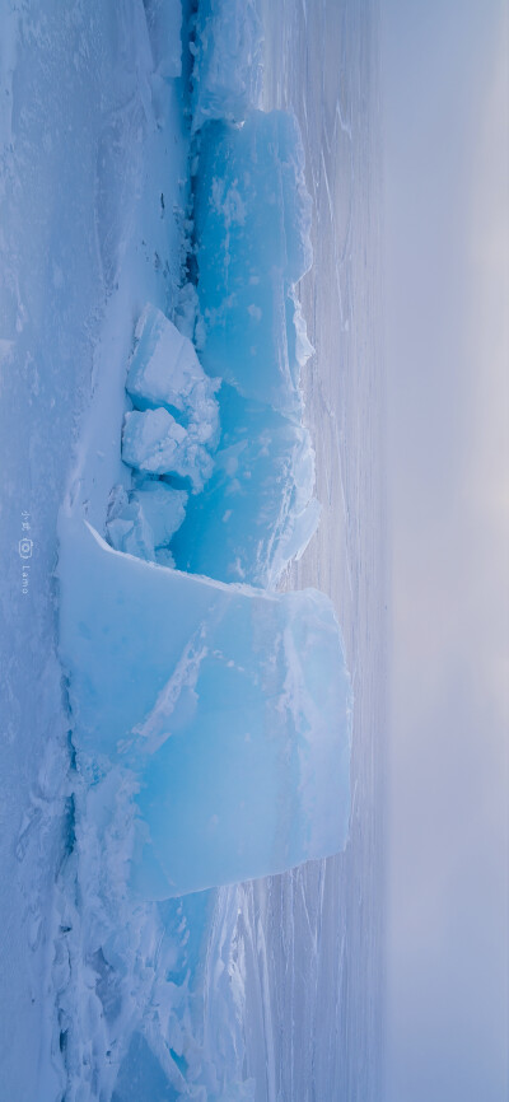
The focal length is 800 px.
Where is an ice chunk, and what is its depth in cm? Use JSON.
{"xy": [204, 717], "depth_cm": 273.7}
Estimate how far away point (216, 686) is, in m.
2.759
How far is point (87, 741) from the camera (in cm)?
259.4
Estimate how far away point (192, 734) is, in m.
2.718
